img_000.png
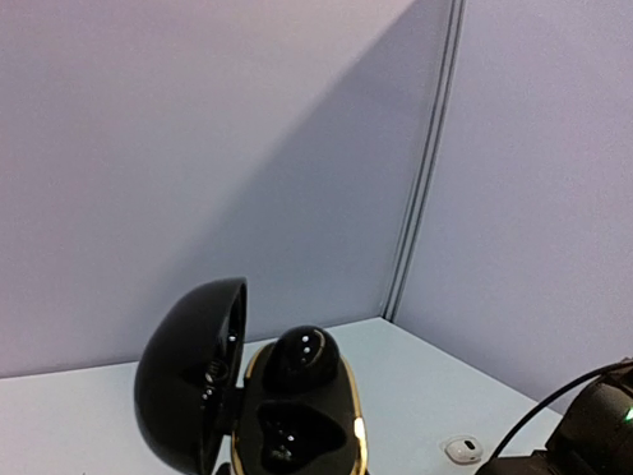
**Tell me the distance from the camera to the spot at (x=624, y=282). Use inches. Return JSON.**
{"value_in": 26.8}

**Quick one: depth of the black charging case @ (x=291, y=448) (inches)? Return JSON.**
{"value_in": 2.5}

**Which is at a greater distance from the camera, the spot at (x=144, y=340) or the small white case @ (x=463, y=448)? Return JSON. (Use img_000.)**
{"value": "spot at (x=144, y=340)"}

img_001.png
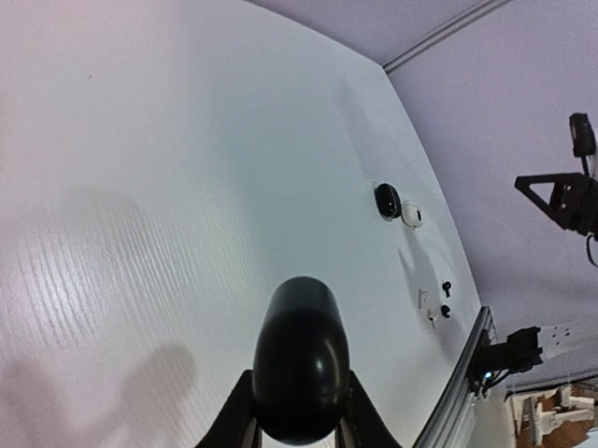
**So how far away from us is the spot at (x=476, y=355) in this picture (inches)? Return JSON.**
{"value_in": 22.2}

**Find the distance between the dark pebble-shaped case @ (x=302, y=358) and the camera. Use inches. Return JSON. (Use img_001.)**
{"value_in": 2.7}

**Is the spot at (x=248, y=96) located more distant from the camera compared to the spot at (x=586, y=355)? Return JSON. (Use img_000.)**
{"value": false}

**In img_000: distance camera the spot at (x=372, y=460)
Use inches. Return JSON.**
{"value_in": 20.2}

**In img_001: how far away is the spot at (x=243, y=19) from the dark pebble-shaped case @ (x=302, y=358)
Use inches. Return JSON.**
{"value_in": 18.2}

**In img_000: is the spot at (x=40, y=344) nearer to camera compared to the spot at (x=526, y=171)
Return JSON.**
{"value": true}

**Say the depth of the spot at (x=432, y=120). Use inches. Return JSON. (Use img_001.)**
{"value_in": 30.9}

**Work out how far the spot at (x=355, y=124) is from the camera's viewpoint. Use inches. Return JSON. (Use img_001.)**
{"value_in": 20.0}

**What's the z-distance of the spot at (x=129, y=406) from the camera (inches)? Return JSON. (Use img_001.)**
{"value_in": 6.2}

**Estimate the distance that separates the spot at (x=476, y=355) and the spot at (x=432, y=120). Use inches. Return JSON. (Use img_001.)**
{"value_in": 23.7}

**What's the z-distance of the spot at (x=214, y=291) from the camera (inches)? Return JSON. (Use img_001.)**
{"value_in": 9.2}

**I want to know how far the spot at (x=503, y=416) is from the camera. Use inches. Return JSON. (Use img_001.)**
{"value_in": 25.6}

